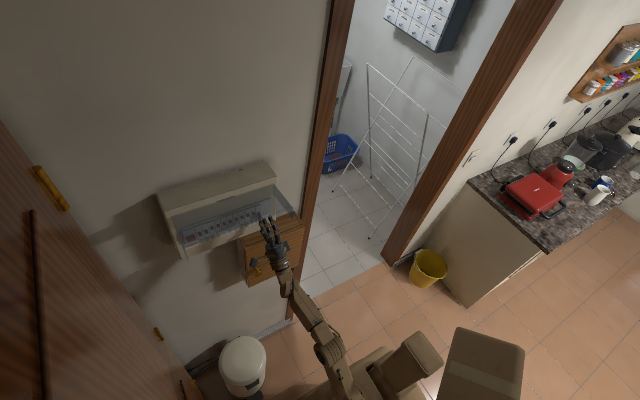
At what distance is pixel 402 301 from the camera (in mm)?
2451

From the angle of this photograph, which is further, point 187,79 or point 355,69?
point 355,69

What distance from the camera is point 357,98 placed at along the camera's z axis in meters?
3.169

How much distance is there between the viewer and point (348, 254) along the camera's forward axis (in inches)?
104.69

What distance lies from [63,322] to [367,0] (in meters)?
2.979

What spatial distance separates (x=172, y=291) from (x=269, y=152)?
687mm

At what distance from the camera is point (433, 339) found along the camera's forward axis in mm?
2292

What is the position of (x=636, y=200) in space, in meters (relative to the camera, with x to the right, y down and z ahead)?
(3.359, 0.005, 3.377)

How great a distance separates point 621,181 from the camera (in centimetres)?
230.8

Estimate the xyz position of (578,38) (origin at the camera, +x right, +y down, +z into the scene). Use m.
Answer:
(1.204, -0.752, 1.481)

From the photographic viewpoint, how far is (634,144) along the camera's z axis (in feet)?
7.915

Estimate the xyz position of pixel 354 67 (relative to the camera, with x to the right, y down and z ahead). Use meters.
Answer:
(0.332, -1.274, 3.058)

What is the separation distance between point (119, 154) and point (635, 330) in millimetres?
3703

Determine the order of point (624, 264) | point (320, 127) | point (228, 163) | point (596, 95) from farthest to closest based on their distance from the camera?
point (624, 264) → point (596, 95) → point (320, 127) → point (228, 163)

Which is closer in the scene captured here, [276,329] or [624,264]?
[276,329]

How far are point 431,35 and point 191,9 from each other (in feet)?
6.185

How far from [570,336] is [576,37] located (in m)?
2.187

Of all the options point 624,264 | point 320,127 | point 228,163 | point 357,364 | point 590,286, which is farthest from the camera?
point 624,264

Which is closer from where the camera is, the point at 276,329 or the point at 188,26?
the point at 188,26

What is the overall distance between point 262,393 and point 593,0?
255.8cm

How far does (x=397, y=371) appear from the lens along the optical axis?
102.1cm

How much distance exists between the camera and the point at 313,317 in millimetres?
924

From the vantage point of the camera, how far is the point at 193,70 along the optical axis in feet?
2.166
